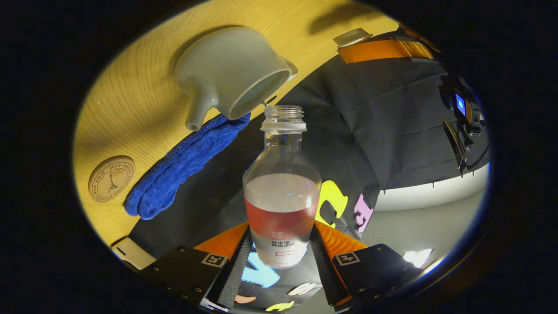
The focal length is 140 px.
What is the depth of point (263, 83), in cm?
9.6
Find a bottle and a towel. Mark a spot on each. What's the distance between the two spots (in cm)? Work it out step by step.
Bottle: at (281, 179), depth ≈ 8.1 cm
Towel: at (194, 146), depth ≈ 19.5 cm
Difference across the image ≈ 14.5 cm
Depth difference = 19.5 - 8.1 = 11.4 cm
Distance = √(difference across the image² + depth difference²) = √(14.5² + 11.4²) = 18.4 cm
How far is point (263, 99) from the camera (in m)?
0.106
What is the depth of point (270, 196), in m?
0.077
